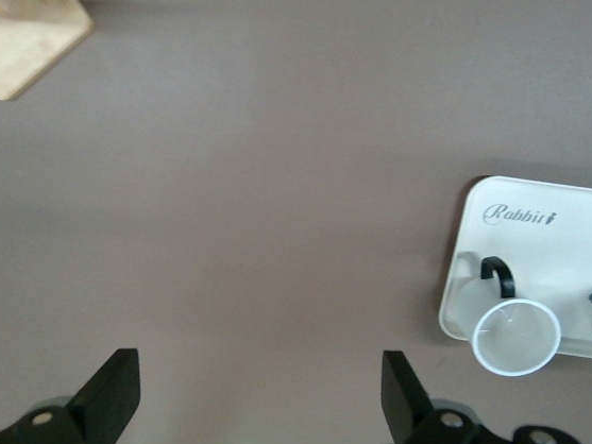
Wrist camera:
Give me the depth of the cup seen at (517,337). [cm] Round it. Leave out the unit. 53
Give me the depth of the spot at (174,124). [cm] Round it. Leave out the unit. 51
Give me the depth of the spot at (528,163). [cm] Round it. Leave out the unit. 51
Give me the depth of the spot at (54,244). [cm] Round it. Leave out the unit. 55
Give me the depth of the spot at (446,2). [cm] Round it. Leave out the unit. 47
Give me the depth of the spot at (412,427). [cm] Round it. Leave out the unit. 11
